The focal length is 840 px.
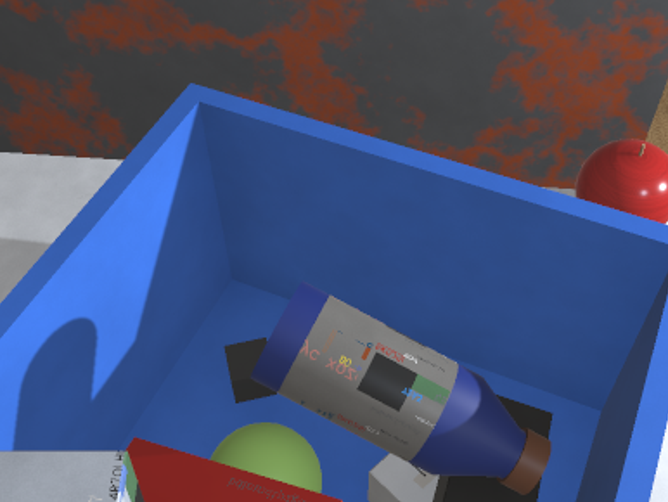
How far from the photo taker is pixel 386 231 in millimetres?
500

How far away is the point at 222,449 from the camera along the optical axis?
0.466 meters

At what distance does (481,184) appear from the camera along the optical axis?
17.38 inches

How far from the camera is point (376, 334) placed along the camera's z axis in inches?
15.42

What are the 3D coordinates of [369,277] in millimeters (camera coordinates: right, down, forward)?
(23, 18, 542)

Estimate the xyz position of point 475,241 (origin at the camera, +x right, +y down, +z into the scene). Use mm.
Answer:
(80, -5, 473)

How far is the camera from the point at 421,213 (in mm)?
475

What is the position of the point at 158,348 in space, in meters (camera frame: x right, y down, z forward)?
(-0.113, 0.063, 0.538)

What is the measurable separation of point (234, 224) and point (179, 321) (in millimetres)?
74

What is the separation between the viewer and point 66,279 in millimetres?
419

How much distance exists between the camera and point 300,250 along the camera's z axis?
0.552 metres

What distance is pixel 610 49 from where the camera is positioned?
0.971 m

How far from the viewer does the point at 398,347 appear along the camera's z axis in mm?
391
